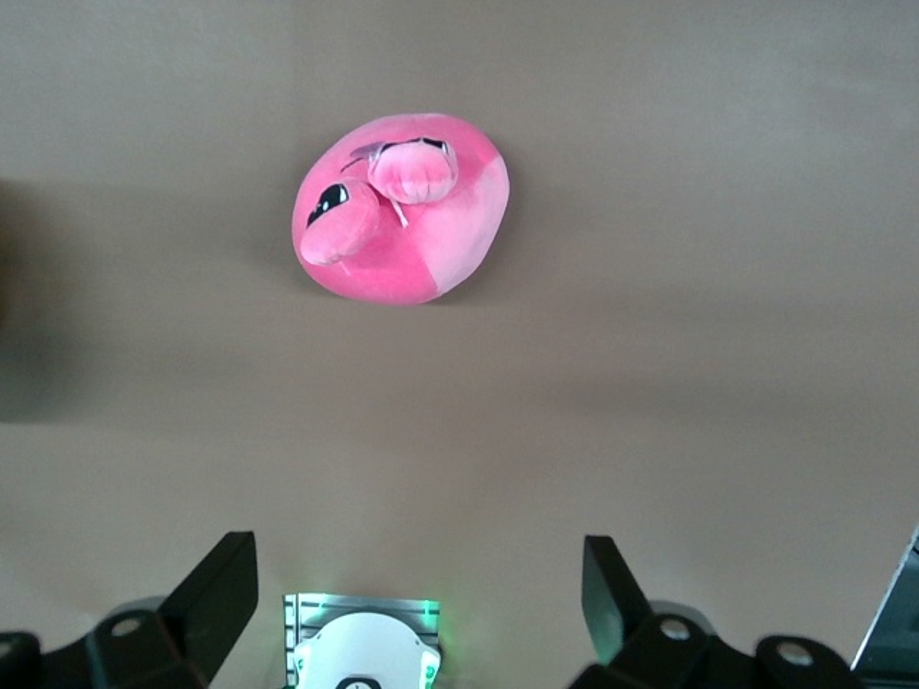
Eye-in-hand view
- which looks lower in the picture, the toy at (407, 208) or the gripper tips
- The gripper tips are lower in the picture.
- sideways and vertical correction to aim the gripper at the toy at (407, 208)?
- Approximately 2.5 centimeters to the left and 12.8 centimeters up.
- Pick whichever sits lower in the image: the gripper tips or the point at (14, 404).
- The gripper tips are lower in the image.
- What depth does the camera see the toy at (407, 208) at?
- Roughly 37.7 centimeters.
